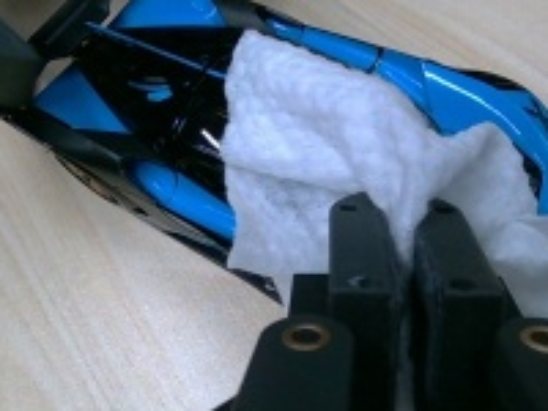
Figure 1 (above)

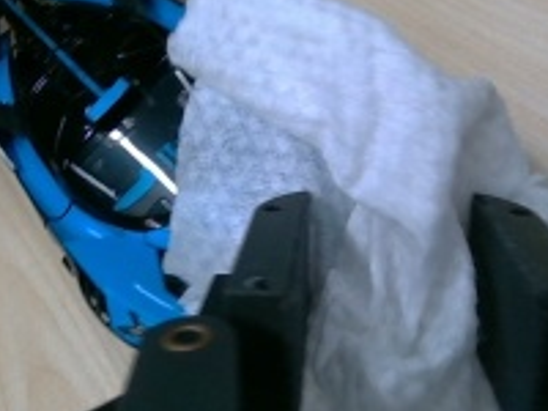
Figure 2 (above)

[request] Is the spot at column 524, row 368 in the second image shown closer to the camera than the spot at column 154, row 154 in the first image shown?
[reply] Yep
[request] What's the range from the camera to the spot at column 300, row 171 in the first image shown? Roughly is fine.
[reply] About 102 millimeters
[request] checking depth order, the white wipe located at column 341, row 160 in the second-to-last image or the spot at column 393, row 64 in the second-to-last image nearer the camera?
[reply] The white wipe located at column 341, row 160 in the second-to-last image
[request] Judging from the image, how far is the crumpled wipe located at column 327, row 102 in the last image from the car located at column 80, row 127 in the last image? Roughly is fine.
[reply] About 83 millimeters
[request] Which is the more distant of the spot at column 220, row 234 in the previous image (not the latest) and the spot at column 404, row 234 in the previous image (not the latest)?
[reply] The spot at column 220, row 234 in the previous image (not the latest)
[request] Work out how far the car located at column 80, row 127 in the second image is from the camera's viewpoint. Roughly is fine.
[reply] About 157 millimeters
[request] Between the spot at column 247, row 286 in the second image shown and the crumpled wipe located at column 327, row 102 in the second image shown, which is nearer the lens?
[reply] The spot at column 247, row 286 in the second image shown
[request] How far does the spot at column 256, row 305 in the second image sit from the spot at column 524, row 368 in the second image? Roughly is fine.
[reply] About 34 millimeters
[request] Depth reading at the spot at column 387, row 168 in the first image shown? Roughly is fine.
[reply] About 95 millimeters
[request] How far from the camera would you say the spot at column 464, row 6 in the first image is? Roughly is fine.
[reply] About 177 millimeters
